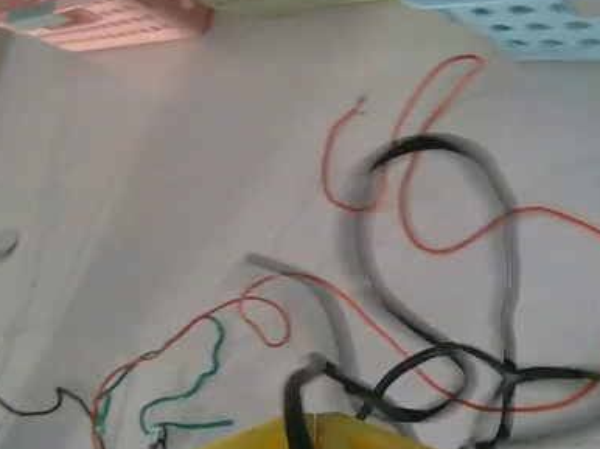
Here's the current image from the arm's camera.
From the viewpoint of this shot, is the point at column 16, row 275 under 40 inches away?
yes

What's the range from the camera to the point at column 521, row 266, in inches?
10

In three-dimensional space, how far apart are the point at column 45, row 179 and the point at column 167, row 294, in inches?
9

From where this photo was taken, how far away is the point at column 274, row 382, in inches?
13

